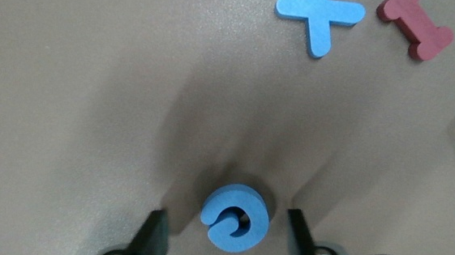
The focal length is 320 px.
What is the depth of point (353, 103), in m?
0.15
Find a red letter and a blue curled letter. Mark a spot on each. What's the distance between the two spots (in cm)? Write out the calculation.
Red letter: pixel (415, 22), depth ≈ 13.3 cm
Blue curled letter: pixel (235, 217), depth ≈ 15.2 cm
Difference across the image ≈ 11.9 cm
Depth difference = 15.2 - 13.3 = 1.9 cm
Distance = √(difference across the image² + depth difference²) = √(11.9² + 1.9²) = 12.1 cm
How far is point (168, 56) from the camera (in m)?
0.14
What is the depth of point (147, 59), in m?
0.14
